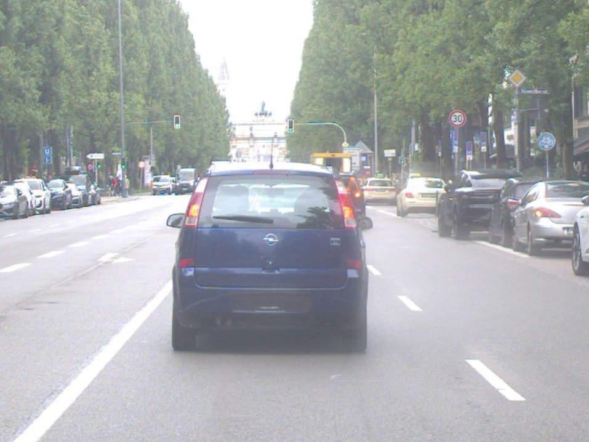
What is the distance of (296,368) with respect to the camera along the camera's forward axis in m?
16.6

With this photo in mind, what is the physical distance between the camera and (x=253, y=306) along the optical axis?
16.8 metres

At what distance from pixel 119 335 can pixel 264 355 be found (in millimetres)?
2075

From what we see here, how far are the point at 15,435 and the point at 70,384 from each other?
121 inches

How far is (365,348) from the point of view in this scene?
17.3m

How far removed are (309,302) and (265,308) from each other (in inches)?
14.2

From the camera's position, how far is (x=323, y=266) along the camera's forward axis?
55.9 feet

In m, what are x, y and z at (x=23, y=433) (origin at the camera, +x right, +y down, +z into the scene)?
(-1.57, 1.22, 12.22)

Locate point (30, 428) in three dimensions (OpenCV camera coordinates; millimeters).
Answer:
(-1557, 1216, 12424)

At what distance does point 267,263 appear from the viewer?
1701cm

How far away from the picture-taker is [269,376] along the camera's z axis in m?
15.9

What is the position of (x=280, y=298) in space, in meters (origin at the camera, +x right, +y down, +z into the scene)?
(-0.11, 0.62, 16.93)

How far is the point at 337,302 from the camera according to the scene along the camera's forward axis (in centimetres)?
1702

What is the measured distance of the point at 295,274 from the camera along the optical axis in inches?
671

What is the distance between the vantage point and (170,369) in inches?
647
